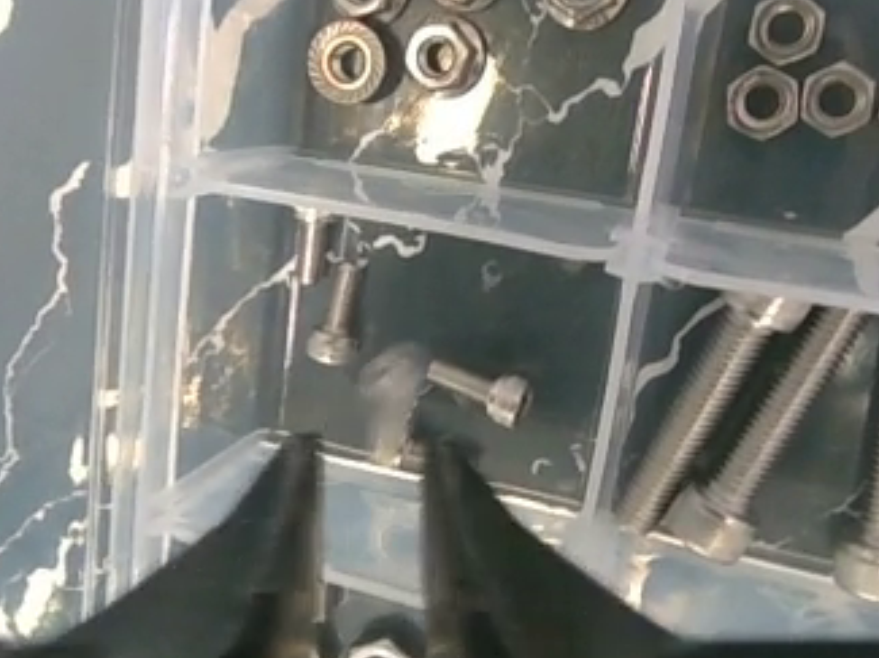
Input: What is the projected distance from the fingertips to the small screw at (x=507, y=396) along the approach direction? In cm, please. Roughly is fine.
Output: Approx. 2 cm.
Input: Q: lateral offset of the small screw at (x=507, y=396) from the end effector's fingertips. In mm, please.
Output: 22 mm to the right, approximately.
